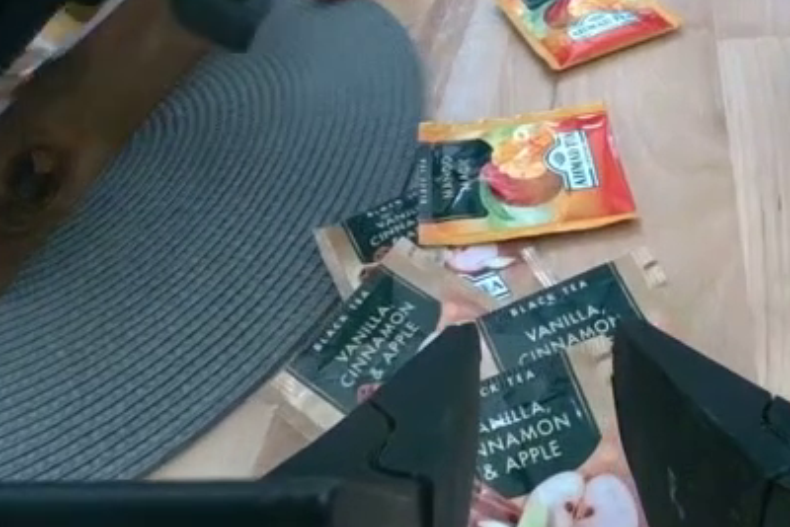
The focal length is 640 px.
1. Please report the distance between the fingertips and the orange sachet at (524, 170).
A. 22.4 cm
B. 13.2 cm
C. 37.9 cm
B. 13.2 cm
